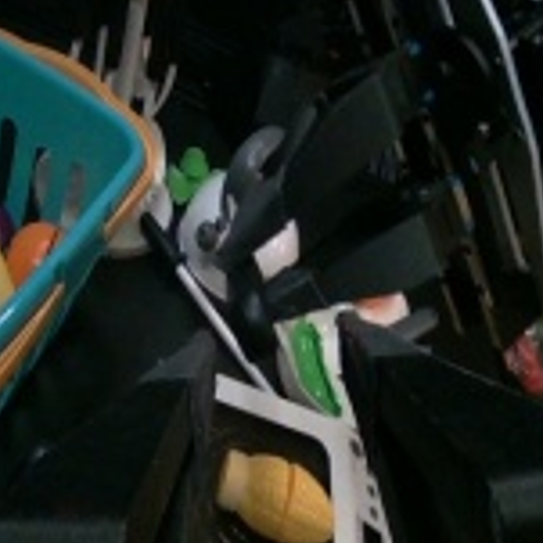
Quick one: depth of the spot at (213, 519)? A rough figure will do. 33 centimeters.
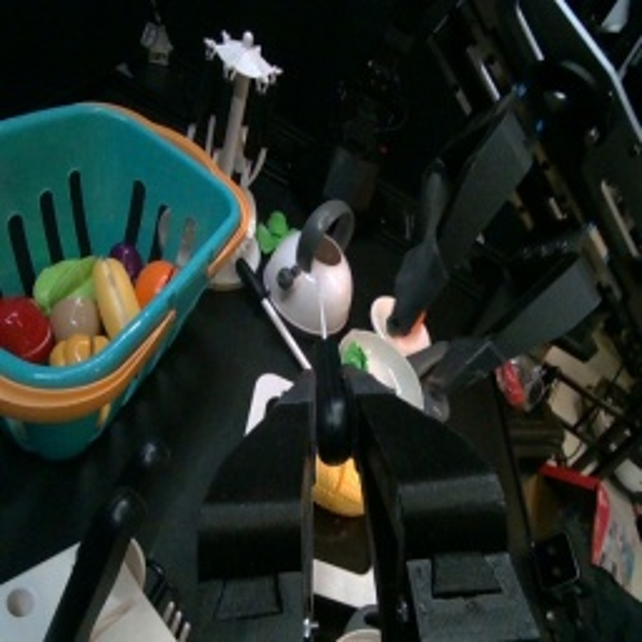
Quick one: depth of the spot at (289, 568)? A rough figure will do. 7 centimeters.
